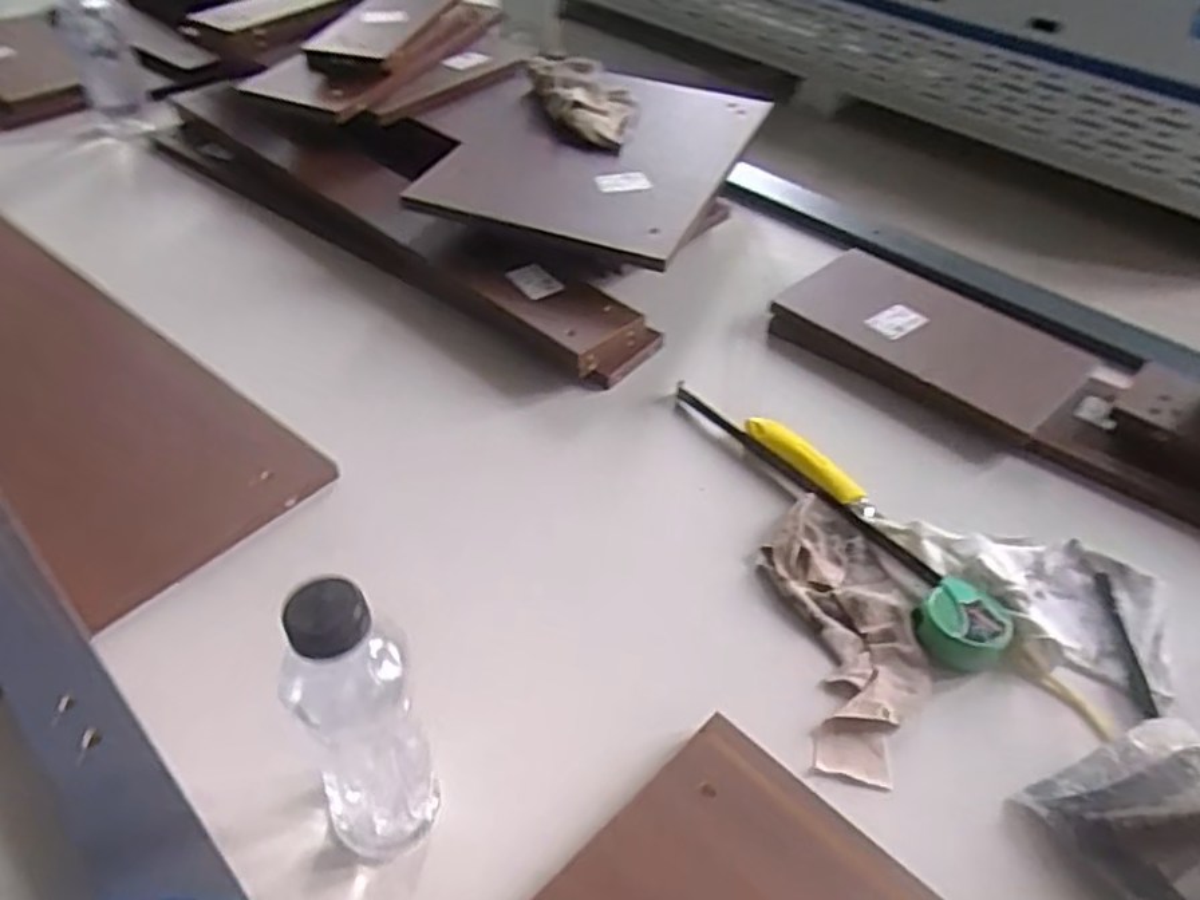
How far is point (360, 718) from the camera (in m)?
0.462
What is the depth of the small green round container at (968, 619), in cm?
66.5
